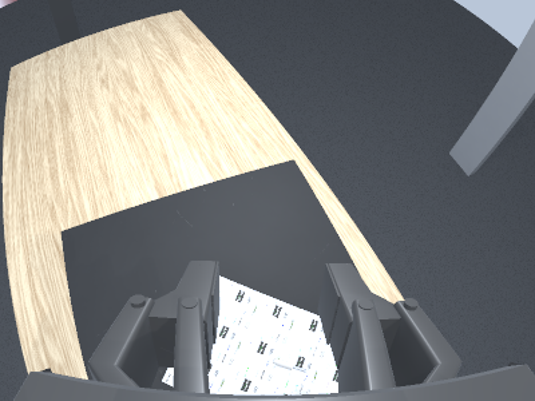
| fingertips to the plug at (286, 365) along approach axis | 0.166 m |
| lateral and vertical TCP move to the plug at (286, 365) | 0.039 m to the right; 0.232 m down |
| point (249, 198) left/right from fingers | 0.007 m to the left |
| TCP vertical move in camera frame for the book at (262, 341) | down |
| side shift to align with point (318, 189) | 0.106 m to the right |
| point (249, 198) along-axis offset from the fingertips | 0.382 m |
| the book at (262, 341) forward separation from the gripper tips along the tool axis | 0.196 m |
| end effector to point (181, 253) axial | 0.302 m |
